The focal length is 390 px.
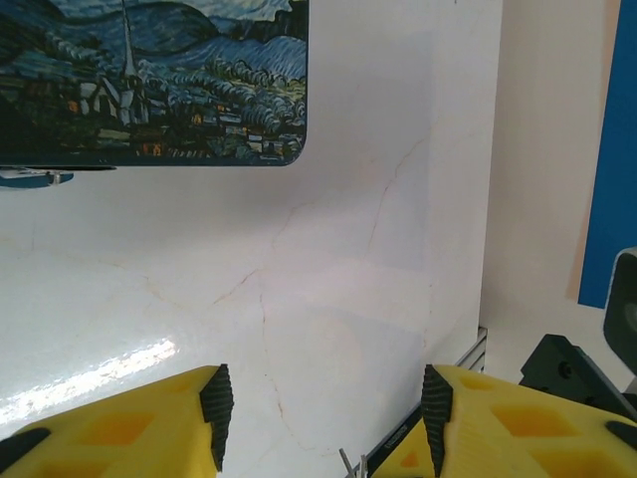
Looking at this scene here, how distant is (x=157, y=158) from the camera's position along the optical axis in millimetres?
118

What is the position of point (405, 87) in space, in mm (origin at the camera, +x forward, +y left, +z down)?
(364, -81, -141)

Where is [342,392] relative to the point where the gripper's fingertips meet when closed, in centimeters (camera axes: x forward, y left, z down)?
(25.8, -2.0, 10.4)

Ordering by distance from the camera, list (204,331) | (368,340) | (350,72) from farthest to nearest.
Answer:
1. (368,340)
2. (350,72)
3. (204,331)

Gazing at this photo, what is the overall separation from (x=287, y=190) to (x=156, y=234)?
0.313 feet

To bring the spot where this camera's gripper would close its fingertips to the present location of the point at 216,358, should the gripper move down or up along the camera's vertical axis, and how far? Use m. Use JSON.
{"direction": "down", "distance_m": 0.039}

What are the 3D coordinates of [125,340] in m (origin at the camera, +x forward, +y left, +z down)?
(0.193, 0.096, 0.050)

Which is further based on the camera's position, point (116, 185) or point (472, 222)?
point (472, 222)

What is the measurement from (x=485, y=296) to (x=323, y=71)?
52.0cm

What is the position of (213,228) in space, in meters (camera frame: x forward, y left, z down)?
(0.224, 0.060, -0.006)

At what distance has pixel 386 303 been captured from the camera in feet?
1.281

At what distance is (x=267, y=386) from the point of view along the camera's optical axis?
27.5 centimetres

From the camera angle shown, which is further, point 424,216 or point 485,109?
point 485,109

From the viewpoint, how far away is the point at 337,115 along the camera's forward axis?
295 mm

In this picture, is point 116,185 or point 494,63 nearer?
point 116,185

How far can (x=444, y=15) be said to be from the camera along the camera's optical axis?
40.3cm

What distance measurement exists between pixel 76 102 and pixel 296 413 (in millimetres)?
270

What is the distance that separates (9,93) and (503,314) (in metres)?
0.695

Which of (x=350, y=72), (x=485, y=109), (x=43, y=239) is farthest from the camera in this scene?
(x=485, y=109)

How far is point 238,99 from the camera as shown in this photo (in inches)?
5.36

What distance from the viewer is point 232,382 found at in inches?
9.85

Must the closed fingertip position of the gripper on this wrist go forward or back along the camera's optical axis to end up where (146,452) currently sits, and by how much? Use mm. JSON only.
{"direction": "back", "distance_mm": 37}

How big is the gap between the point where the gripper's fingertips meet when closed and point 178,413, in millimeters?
37

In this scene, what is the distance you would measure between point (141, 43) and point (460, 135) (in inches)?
17.12

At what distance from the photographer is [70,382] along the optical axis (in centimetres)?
17.6

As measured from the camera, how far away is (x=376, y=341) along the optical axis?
0.386 meters

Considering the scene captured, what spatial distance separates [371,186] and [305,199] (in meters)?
0.086
